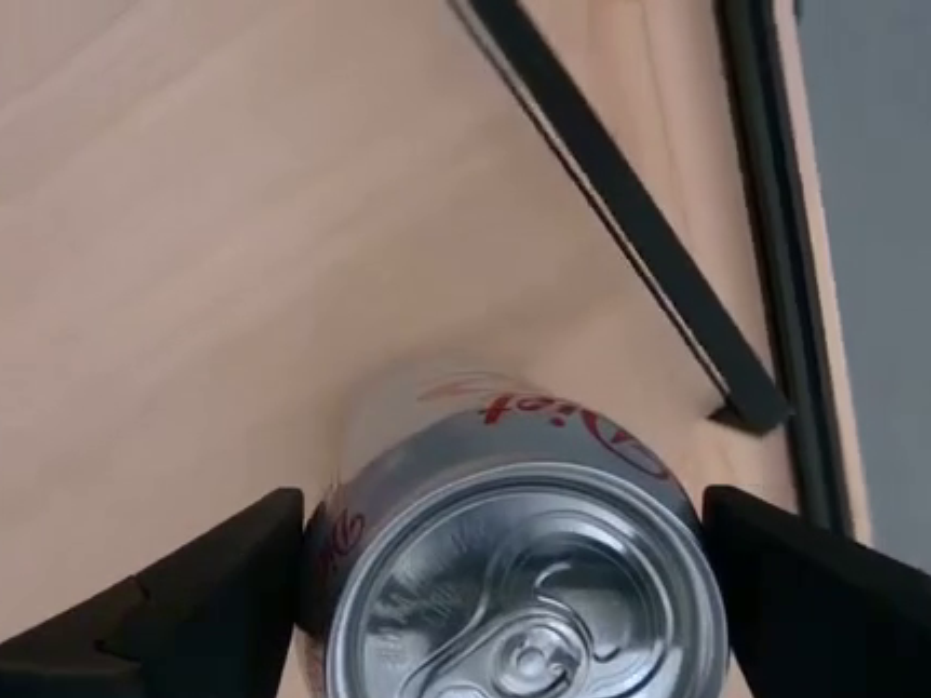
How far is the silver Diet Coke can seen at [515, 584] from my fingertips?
~2.0 cm

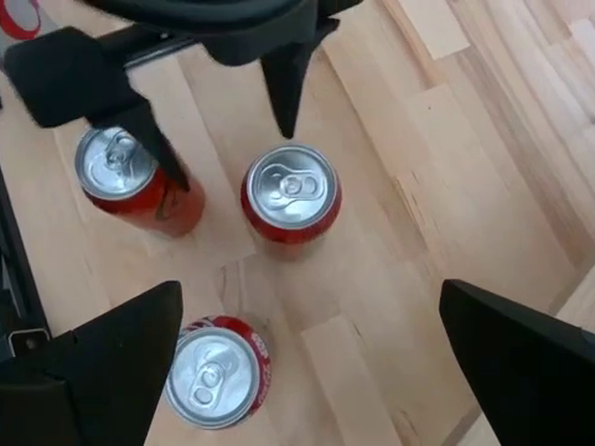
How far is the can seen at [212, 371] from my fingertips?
~13.8 cm

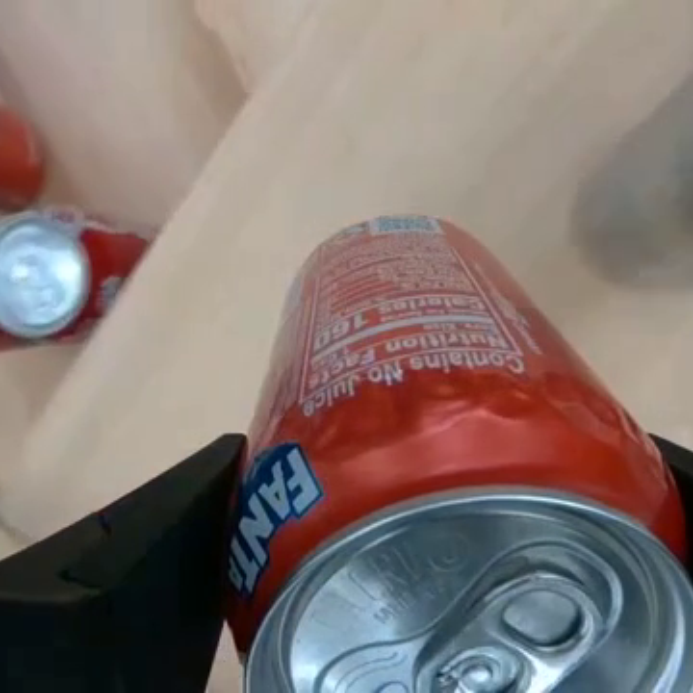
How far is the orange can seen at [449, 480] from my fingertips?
~4.1 cm

